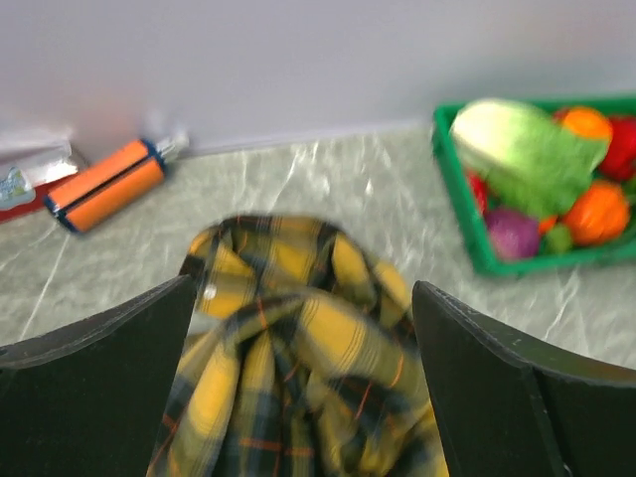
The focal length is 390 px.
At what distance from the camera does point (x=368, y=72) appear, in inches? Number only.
18.7
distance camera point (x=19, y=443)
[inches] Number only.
2.6
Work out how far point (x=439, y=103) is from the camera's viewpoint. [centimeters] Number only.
55.9
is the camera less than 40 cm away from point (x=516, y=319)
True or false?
false
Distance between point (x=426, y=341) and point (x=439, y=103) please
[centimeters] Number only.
50.8
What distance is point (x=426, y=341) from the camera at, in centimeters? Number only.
12.9
